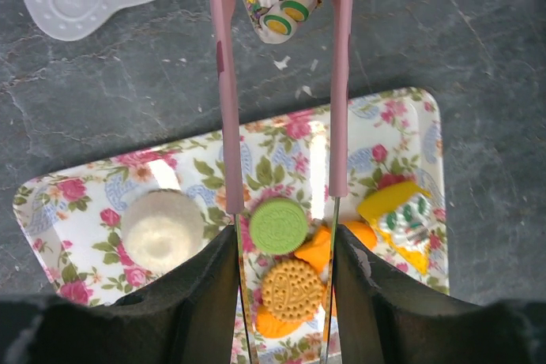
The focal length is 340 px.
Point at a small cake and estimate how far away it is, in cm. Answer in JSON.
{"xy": [279, 224], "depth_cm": 25.6}
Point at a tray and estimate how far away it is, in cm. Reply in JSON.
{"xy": [69, 203], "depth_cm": 23.5}
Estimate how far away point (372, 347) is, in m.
0.080
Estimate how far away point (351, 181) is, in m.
0.264
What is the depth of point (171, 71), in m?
0.223
